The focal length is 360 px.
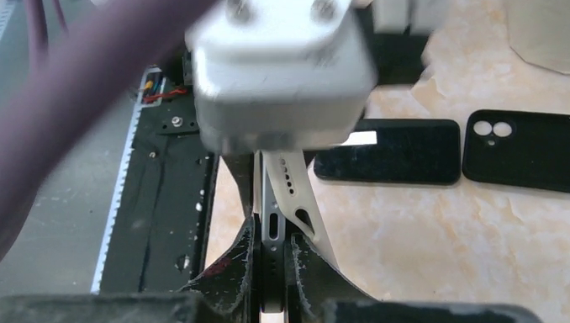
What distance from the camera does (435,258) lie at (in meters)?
0.33

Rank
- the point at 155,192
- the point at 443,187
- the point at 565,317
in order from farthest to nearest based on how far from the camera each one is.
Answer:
the point at 155,192 > the point at 443,187 > the point at 565,317

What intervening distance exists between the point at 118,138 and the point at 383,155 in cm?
35.2

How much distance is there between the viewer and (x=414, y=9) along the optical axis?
0.250 feet

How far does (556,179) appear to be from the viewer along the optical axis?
328 millimetres

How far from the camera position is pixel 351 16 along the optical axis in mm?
86

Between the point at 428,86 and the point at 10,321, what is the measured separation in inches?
16.87

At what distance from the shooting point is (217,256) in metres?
0.40

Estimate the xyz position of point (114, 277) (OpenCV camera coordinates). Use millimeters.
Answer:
(-197, 134, 414)

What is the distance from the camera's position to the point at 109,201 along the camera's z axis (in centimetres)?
46.0

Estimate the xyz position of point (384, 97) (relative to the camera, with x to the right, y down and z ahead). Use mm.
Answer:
(113, -72, 415)

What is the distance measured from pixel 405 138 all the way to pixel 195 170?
248 millimetres

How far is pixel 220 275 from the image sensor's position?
8.6cm

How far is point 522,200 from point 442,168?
7.5 cm

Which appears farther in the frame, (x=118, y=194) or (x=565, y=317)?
(x=118, y=194)

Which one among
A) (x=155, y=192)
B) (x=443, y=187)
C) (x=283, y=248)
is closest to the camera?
(x=283, y=248)

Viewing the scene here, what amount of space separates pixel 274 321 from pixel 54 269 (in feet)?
0.95

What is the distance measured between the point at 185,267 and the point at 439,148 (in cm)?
29.9

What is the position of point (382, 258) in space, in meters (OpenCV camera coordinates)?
(0.094, 0.094, 0.348)

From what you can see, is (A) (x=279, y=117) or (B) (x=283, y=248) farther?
(B) (x=283, y=248)

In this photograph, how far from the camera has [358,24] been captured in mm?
85

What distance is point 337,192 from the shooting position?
38.7 cm
